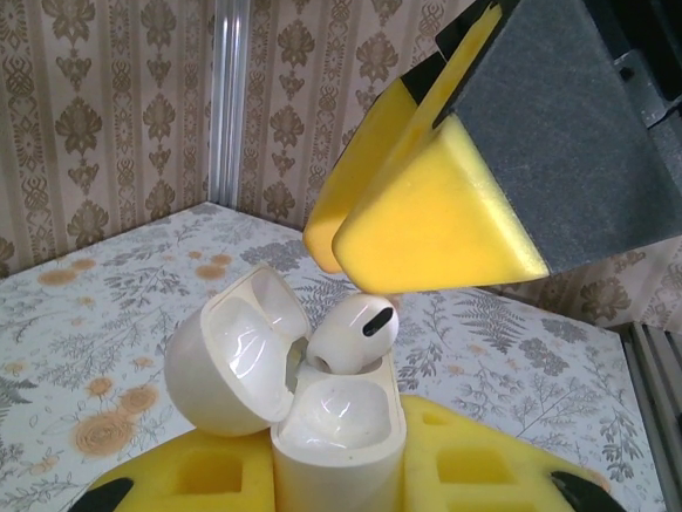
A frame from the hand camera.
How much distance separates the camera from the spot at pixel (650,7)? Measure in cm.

About 9.0 centimetres.

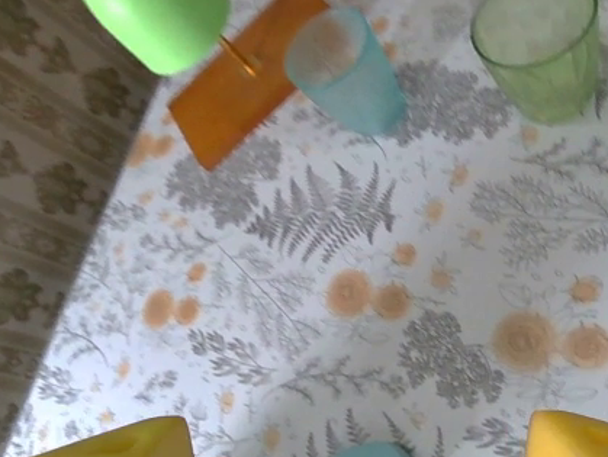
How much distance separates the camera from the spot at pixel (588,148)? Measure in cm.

About 40.4 centimetres.

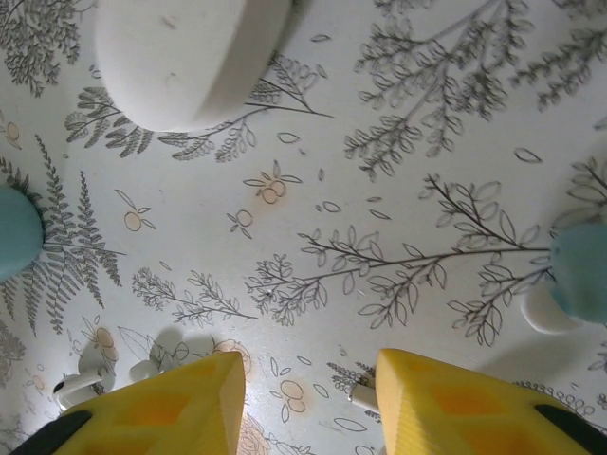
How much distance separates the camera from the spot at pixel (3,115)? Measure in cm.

About 16.0 centimetres.

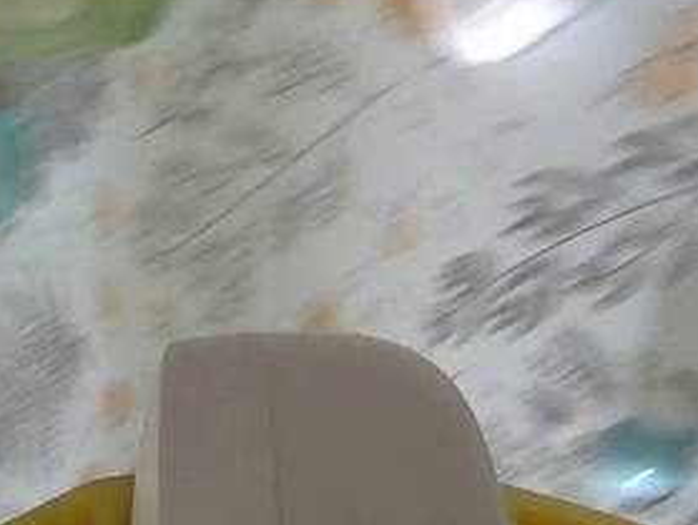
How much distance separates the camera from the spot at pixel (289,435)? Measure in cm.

About 7.2 centimetres.

